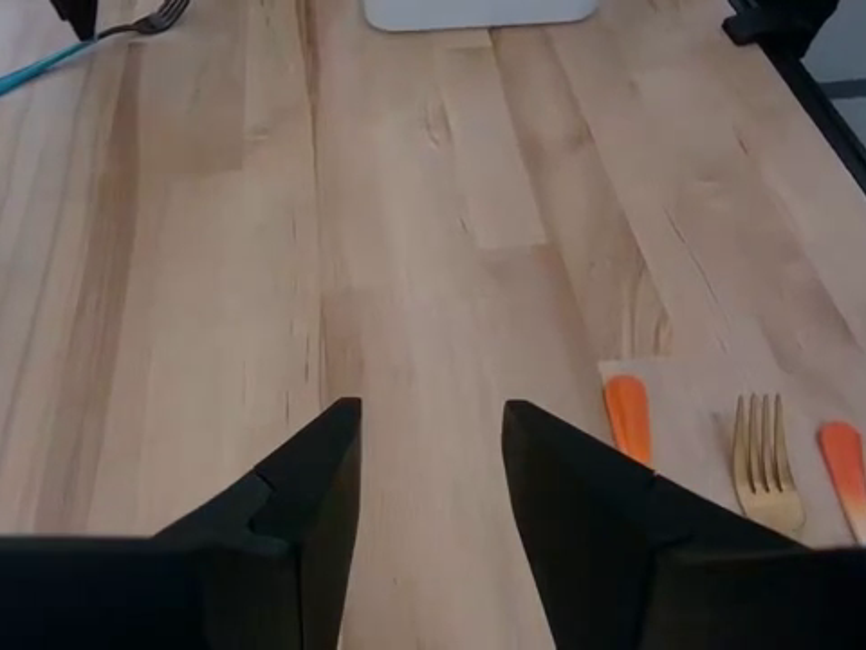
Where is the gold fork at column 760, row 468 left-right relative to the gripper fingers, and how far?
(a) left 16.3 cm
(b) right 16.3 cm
(b)
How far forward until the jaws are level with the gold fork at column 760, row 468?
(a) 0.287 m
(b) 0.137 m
(b)
